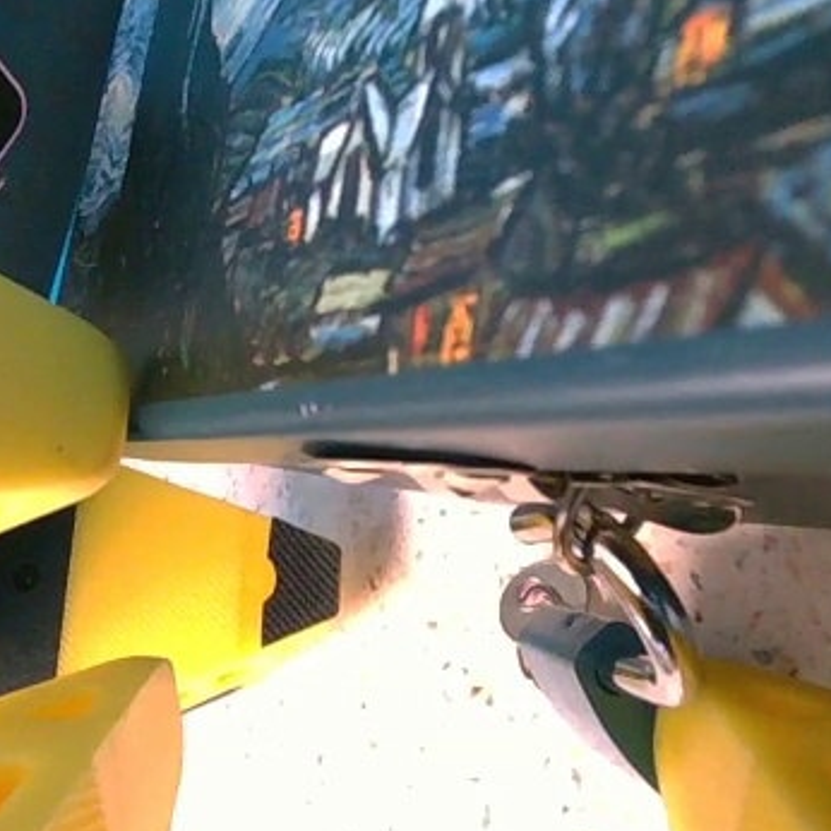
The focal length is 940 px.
Q: Cutting the print down the middle and keeping only the left piece, would you still have most of the painted box at (640, 34)?
A: No
Q: Pulling the painted box at (640, 34) to centre it in the picture: is the leading edge its left or right side?
A: Left
Q: Suppose the photo fades out column by column, beginning on the left. Is the padlock at (570, 664) gone before the middle of the picture?
A: No
